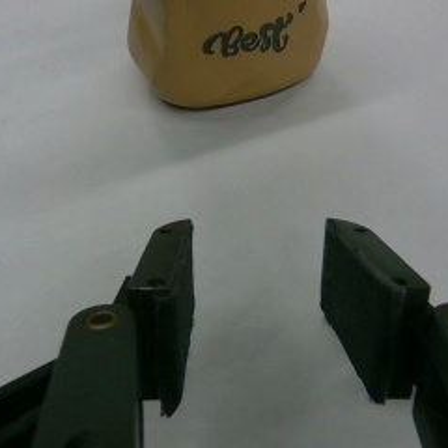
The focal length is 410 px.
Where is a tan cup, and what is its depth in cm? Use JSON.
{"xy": [221, 51], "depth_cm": 14.7}
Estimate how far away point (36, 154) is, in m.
0.169
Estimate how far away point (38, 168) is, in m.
0.165
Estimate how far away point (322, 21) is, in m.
0.159
